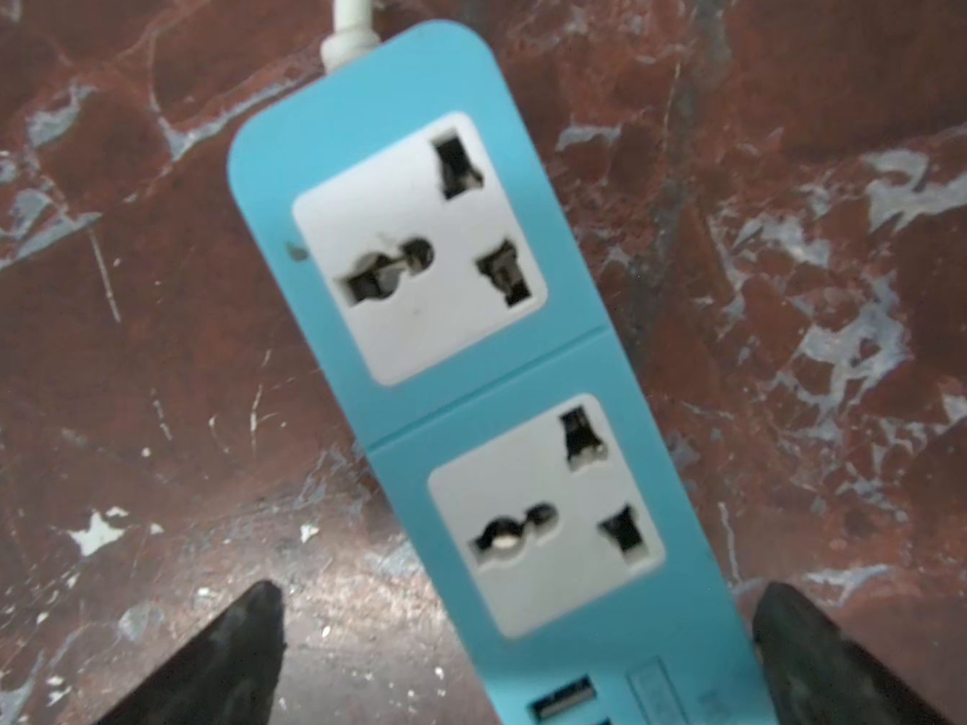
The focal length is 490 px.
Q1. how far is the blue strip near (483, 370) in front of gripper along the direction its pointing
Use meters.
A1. Around 0.012 meters.

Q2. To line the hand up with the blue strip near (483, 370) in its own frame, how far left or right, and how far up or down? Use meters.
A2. Left 0.004 meters, then up 0.042 meters.

